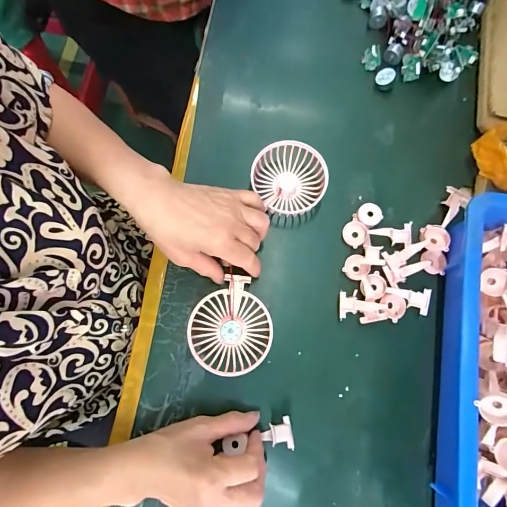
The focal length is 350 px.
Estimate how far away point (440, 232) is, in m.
0.402
